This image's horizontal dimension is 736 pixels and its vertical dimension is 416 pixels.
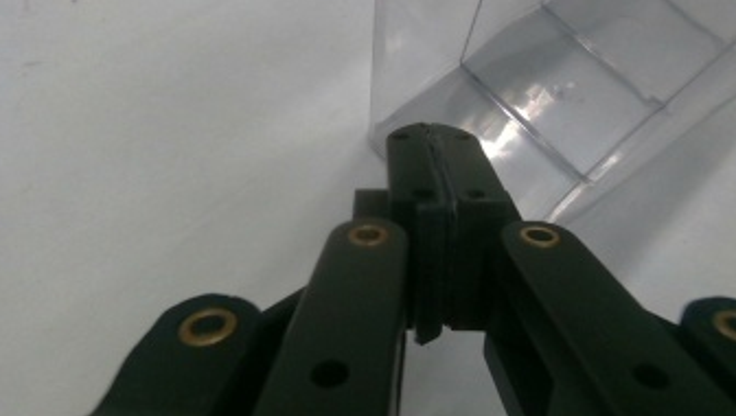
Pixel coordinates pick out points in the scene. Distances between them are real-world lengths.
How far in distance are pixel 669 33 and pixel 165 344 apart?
18.1cm

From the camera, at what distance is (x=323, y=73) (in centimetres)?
15.0

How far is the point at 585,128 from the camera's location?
14.6 centimetres

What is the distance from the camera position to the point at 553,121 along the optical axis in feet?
0.481

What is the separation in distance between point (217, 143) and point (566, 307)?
0.355 feet

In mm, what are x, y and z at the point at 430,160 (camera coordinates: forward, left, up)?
(102, -14, 10)

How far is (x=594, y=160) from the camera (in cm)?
14.1

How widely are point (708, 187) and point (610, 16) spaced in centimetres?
6.8

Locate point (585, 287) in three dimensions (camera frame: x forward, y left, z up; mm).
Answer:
(67, -32, -12)

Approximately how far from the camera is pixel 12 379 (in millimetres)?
114

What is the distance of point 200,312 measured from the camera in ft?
0.224

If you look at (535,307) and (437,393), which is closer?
(535,307)

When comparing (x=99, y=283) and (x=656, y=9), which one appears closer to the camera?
(x=99, y=283)

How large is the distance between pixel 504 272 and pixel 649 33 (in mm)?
132

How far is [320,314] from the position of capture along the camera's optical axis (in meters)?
0.064

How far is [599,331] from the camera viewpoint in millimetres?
59

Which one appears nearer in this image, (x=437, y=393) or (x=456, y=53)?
(x=437, y=393)
